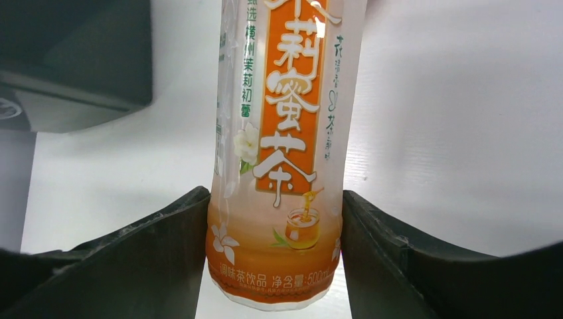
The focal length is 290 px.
In the comparison between pixel (188, 119) and pixel (392, 307), the closer to the camera is pixel (392, 307).
Pixel (122, 94) has a depth from the camera of 41 cm.
The camera depth at pixel (455, 116) is 27 cm.
Straight-line distance, pixel (188, 119) to pixel (449, 76): 33 cm.
Pixel (449, 76) lies at roughly 27 cm from the camera.
Looking through the camera, pixel (19, 161) is about 63 cm away.
The distance from the camera to pixel (99, 250) is 6 cm.
